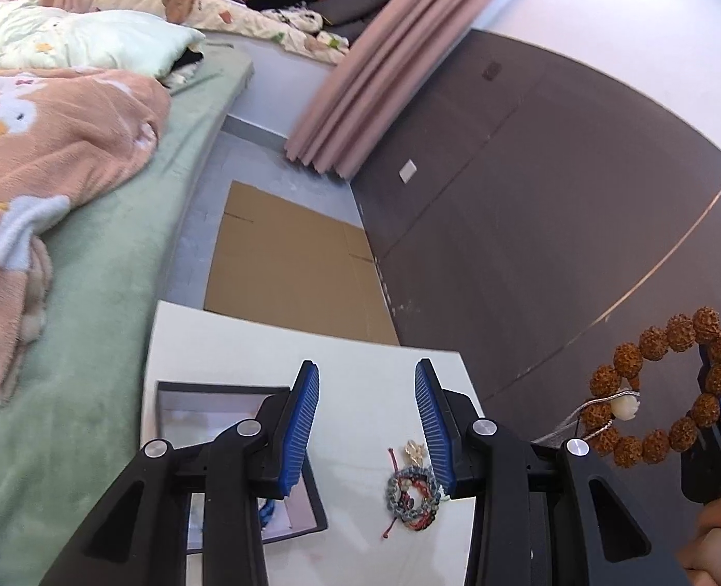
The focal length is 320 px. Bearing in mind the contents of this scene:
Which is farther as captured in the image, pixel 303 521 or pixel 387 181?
pixel 387 181

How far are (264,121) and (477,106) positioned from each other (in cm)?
107.4

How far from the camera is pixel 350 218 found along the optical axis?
5.173 feet

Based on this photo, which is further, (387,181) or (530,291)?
(387,181)

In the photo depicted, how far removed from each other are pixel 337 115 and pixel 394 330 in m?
1.045

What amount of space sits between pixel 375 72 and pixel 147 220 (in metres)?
1.376

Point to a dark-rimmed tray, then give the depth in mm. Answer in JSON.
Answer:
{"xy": [210, 389], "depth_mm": 204}

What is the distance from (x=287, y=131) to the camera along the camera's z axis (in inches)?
61.04

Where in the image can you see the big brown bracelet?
(676,386)

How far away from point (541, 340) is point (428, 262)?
20.94 inches

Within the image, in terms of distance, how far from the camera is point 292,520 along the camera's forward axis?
21.0 cm

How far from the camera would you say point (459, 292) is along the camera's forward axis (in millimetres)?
999

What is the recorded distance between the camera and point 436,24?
3.526ft

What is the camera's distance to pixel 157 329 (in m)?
0.252

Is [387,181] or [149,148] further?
[387,181]

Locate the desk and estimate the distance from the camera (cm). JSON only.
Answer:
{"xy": [365, 371], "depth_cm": 37.8}

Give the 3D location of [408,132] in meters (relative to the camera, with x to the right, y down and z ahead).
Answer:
(0.239, -0.803, 1.449)

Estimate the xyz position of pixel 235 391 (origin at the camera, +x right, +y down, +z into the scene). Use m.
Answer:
(-0.093, 0.074, 0.216)

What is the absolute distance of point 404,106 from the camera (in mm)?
1474

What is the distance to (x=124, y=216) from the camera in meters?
0.302
